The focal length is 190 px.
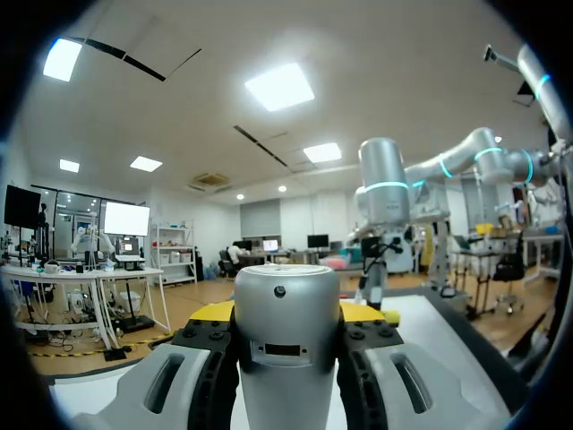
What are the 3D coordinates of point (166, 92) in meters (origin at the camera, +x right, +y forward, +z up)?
(-1.415, 1.440, 1.471)

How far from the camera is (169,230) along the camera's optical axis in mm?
4319

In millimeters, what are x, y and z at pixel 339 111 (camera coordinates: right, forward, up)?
(655, 2182, 1474)

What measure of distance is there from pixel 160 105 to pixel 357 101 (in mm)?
2472

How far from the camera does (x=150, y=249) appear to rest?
373.4cm

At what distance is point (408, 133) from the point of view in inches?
97.61

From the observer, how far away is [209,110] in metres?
1.95

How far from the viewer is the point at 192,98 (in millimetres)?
1662

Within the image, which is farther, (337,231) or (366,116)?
(337,231)

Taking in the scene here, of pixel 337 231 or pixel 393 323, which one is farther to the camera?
pixel 337 231

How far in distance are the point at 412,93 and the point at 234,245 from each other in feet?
18.43

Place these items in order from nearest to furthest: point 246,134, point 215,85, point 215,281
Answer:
point 215,85
point 246,134
point 215,281

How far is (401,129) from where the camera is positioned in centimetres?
243.0

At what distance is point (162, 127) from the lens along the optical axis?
2023 mm

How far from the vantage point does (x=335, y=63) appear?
1.36 m

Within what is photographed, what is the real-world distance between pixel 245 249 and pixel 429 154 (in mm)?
5421

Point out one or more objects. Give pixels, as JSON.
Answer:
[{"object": "probe", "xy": [286, 327]}]

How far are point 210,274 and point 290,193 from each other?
10.714 ft
